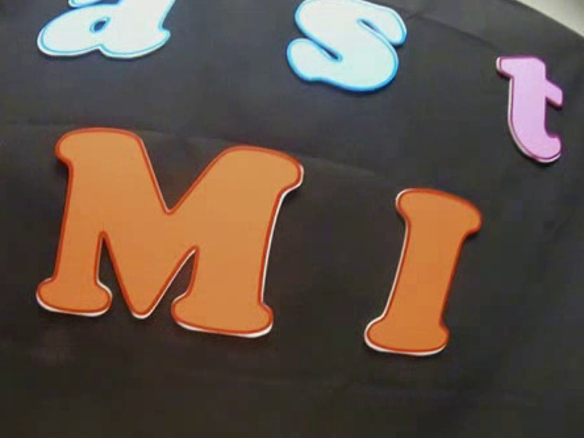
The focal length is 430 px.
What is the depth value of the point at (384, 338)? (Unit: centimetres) The depth is 63.8 cm.
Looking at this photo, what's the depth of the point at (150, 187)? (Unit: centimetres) Roughly 56.9 cm.
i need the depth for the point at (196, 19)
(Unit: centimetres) Roughly 62.9 cm.
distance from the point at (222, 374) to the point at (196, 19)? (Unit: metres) 0.659 m
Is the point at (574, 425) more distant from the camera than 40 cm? yes
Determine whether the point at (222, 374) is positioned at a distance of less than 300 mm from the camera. no
